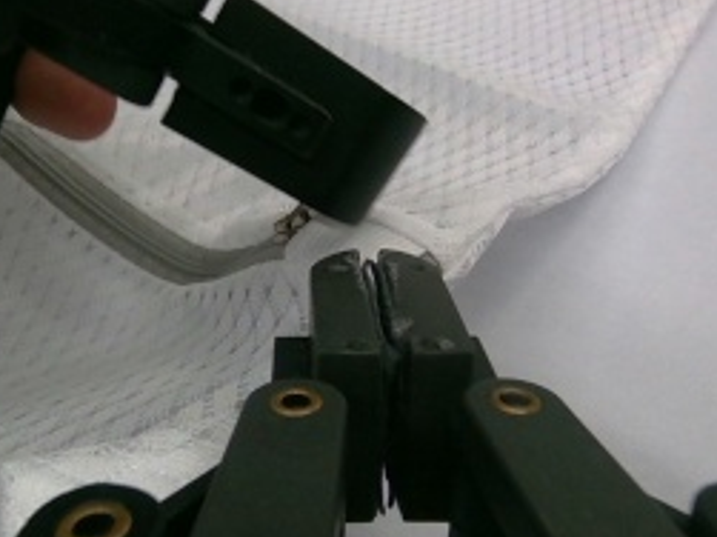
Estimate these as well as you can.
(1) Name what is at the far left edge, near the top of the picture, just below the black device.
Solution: A fingertip
(2) How much further from the camera does the surface at (647, 207) appear to be than the surface at (252, 484)? No need to be exact.
Solution: Around 121 mm.
(3) Kindly provide the distance between the surface at (647, 207) and the grey zipper tape located at (115, 224). No need to be exact.
Solution: Around 148 mm.
(4) How far away from the viewer does the grey zipper tape located at (115, 224) sit? No need to be exact.
Solution: Around 165 mm.
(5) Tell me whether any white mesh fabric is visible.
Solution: Yes, there is white mesh fabric.
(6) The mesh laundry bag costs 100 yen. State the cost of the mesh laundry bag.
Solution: The mesh laundry bag costs 100 yen.
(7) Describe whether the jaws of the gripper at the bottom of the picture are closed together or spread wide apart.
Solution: The gripper's jaws are closed together.
